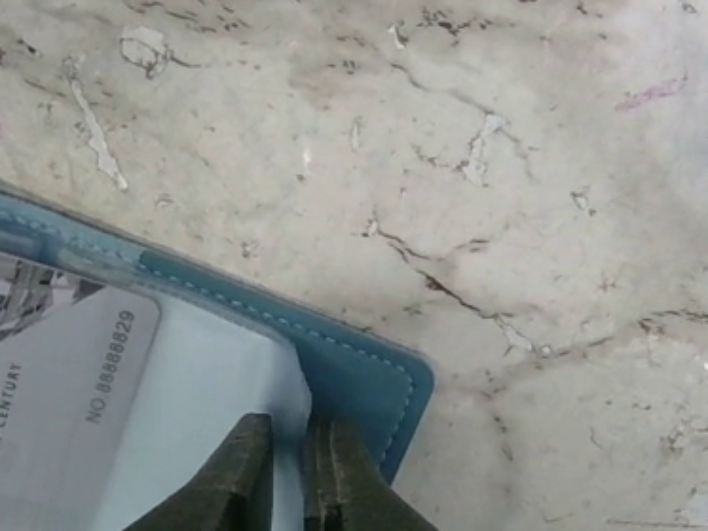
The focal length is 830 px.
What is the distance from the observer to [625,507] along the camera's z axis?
0.155 m

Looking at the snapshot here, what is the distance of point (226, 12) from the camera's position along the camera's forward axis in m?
0.137

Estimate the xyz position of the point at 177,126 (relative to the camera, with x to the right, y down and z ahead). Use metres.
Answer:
(-0.030, -0.024, 0.143)

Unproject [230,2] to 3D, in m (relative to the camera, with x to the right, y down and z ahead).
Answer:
(-0.020, -0.042, 0.137)

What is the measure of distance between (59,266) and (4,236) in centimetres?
1.1

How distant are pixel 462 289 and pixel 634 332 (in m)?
0.031

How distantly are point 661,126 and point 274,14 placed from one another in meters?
0.065

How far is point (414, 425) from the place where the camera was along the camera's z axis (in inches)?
6.01

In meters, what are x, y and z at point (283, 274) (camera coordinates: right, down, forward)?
(-0.013, 0.002, 0.149)

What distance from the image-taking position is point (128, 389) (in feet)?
0.494

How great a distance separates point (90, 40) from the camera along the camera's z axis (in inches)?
5.53

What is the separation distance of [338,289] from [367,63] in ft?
0.128

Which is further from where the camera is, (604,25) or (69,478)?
(69,478)

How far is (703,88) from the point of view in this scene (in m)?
0.133

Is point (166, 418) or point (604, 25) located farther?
point (166, 418)

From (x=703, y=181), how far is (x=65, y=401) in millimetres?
118

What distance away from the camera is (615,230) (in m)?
0.140

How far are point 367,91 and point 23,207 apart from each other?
0.065 meters

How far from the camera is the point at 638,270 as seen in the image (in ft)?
0.465

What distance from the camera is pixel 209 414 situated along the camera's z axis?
5.93 inches
